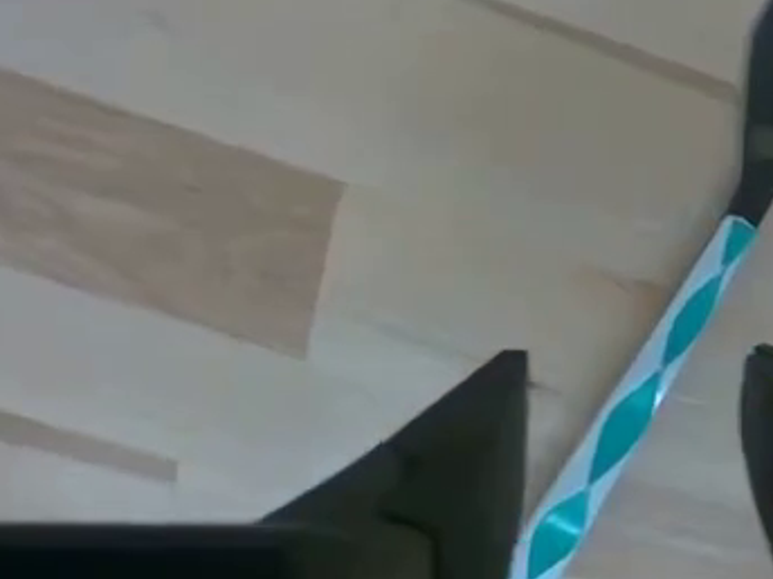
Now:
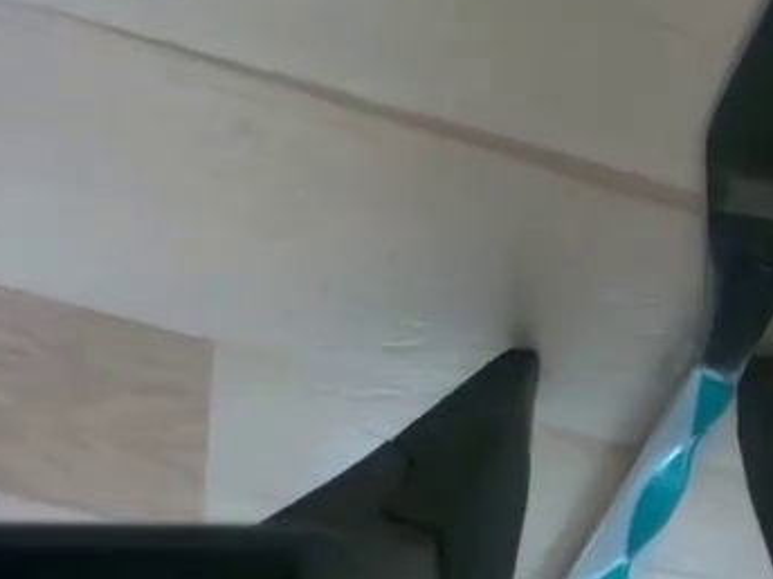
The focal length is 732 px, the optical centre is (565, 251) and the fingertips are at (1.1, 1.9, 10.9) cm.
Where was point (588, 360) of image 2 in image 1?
[636, 211]
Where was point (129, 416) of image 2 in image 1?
[265, 247]
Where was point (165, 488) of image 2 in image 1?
[281, 312]
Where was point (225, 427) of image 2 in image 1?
[342, 261]
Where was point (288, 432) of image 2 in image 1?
[399, 264]
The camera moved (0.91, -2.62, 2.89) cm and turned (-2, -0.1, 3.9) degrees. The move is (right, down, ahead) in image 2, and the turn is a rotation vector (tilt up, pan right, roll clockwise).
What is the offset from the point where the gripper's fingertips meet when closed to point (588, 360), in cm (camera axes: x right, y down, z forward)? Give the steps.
Same point in image 1: (636, 211)
Lens distortion: small
Corrected for the turn = (636, 211) rotated by (2, 0.1, -3.9) degrees = (634, 181)
Parallax in y = 181 − 360 = -179 px
Pixels from centre = 181 − 251 = -70 px
Depth = (focal length × move down − pixels from centre × move ahead) ÷ parallax = (732 × (-2.62) − (-70) × 2.89) ÷ (-179) = (-1917.84 − (-202.3)) ÷ (-179) = -1715.54 ÷ (-179) = 9.6 cm
Right of the camera = (x − centre x) × depth ÷ focal length = (588 − 565) × 9.6 ÷ 732 = 0.3 cm
Down from the camera = (y − centre y) × depth ÷ focal length = (360 − 251) × 9.6 ÷ 732 = 1.4 cm
Offset = (right, down, depth) − fingertips = (0.3, 1.4, 9.6) − (1.1, 1.9, 10.9) = (-0.8, -0.5, -1.3) cm
Is that point where the fingertips would close? yes
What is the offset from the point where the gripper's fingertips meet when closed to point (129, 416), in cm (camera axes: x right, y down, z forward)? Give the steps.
Same point in image 1: (265, 247)
Lens distortion: small
Corrected for the turn = (265, 247) rotated by (2, 0.1, -3.9) degrees = (266, 242)
Parallax in y = 242 − 416 = -174 px
Pixels from centre = 242 − 251 = -9 px
Depth = (focal length × move down − pixels from centre × move ahead) ÷ parallax = (732 × (-2.62) − (-9) × 2.89) ÷ (-174) = (-1917.84 − (-26.01)) ÷ (-174) = -1891.83 ÷ (-174) = 10.9 cm
Right of the camera = (x − centre x) × depth ÷ focal length = (129 − 565) × 10.9 ÷ 732 = -6.5 cm
Down from the camera = (y − centre y) × depth ÷ focal length = (416 − 251) × 10.9 ÷ 732 = 2.5 cm
Offset = (right, down, depth) − fingertips = (-6.5, 2.5, 10.9) − (1.1, 1.9, 10.9) = (-7.6, 0.6, 0.0) cm
Is that point where the fingertips would close? no
